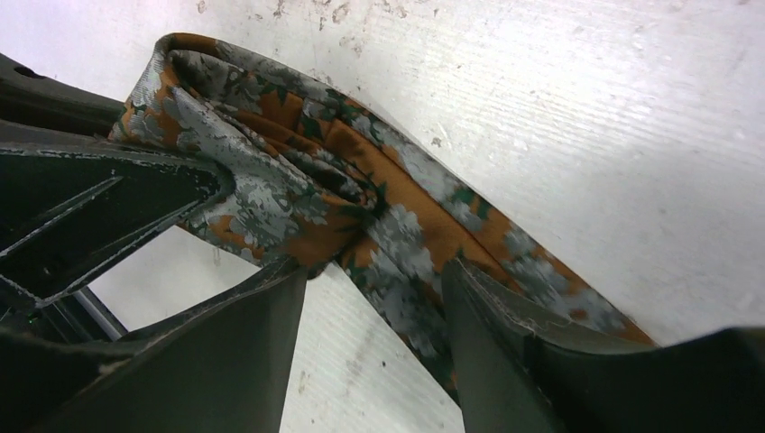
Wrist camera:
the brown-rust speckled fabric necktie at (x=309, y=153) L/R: Left.
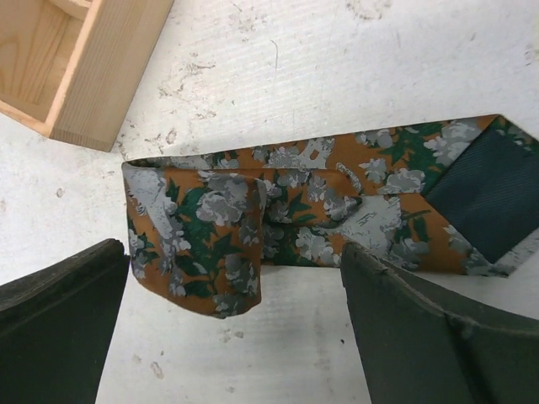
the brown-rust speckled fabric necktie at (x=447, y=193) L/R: Right.
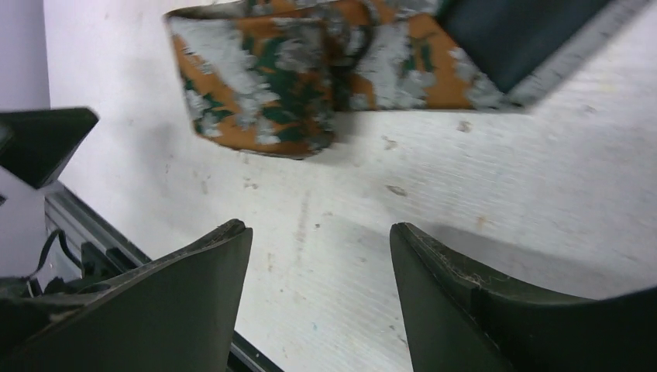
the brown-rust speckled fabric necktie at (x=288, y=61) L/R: Left.
